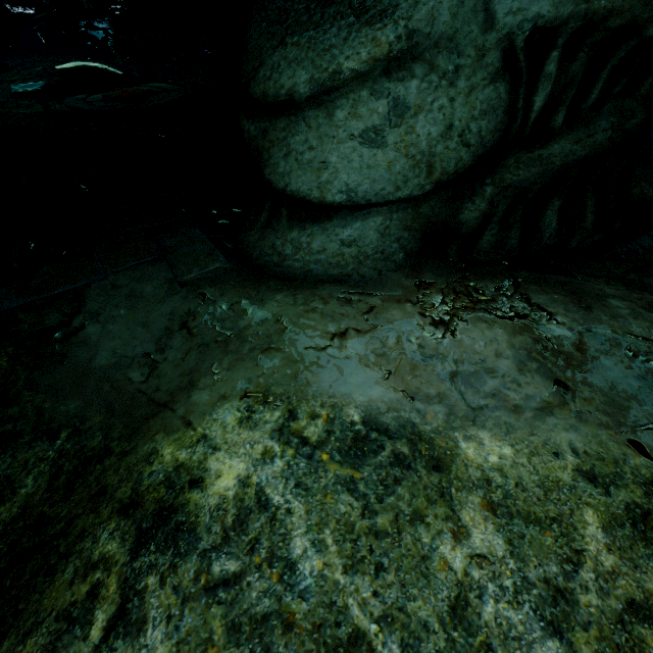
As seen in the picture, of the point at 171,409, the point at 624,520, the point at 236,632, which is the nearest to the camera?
the point at 236,632

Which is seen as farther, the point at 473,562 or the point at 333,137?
the point at 333,137

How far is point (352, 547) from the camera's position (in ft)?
5.96

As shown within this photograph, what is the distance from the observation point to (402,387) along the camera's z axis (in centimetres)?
251

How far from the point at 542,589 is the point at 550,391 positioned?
1298mm

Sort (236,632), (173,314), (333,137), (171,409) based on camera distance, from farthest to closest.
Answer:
(173,314)
(333,137)
(171,409)
(236,632)

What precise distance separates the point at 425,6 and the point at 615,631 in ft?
13.3

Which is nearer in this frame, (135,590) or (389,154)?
(135,590)

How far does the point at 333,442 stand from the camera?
2.22m

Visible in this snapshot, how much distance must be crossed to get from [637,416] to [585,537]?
1081 mm

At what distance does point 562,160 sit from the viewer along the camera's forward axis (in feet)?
10.8

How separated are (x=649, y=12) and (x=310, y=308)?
137 inches

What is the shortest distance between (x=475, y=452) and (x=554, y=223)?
2.93 m

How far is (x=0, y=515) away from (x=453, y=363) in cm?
348

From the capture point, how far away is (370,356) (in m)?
2.70

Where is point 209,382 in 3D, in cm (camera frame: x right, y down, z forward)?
(-96, 46, 268)

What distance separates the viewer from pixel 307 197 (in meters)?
3.09

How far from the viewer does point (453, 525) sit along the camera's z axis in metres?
1.89

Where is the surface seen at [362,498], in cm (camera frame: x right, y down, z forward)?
(22, 104, 198)

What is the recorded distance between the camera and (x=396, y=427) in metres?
2.30

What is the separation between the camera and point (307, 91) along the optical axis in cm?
275

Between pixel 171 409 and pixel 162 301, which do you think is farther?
pixel 162 301

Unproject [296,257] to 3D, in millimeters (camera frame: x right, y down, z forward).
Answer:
(-309, -707, 3352)
